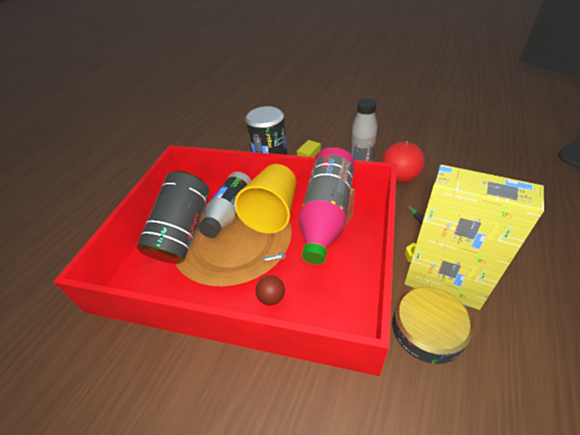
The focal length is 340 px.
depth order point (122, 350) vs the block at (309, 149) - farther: the block at (309, 149)
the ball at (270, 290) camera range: 42.6 centimetres
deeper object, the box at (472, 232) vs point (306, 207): point (306, 207)
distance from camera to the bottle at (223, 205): 49.9 centimetres
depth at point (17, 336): 45.0 centimetres
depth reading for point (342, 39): 114.5 centimetres
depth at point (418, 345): 37.0 centimetres
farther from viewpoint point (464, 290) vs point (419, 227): point (419, 227)
